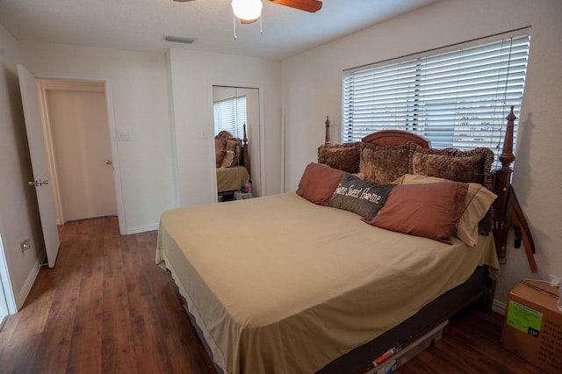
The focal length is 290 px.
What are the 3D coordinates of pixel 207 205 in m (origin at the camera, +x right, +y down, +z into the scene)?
(-0.71, 0.18, 2.80)

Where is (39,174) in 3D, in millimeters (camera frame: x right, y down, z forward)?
(-2424, -128, 2885)

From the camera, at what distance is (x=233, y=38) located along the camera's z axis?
3289mm

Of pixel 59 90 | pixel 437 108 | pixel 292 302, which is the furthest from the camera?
pixel 59 90

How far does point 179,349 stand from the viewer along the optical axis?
1.88 meters

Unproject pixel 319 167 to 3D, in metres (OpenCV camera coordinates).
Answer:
(0.41, -0.21, 3.11)

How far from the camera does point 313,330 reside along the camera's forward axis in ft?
3.97

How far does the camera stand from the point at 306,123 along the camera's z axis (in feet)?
13.3

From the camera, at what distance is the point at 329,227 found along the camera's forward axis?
2.13 m

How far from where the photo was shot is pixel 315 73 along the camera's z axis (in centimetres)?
378

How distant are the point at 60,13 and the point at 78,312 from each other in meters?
2.52

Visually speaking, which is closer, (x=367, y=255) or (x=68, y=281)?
(x=367, y=255)

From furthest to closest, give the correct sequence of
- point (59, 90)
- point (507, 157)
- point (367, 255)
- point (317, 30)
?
point (59, 90) → point (317, 30) → point (507, 157) → point (367, 255)

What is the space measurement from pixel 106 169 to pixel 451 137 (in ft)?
16.1

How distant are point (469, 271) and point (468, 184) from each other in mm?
583

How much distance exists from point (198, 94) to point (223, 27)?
1.13 m

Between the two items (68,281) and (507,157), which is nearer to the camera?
(507,157)

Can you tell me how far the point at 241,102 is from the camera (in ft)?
13.9

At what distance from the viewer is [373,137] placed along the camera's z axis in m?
2.99

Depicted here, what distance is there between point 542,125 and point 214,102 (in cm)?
348

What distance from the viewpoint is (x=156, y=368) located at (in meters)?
1.73

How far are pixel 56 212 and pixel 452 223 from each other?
17.0ft
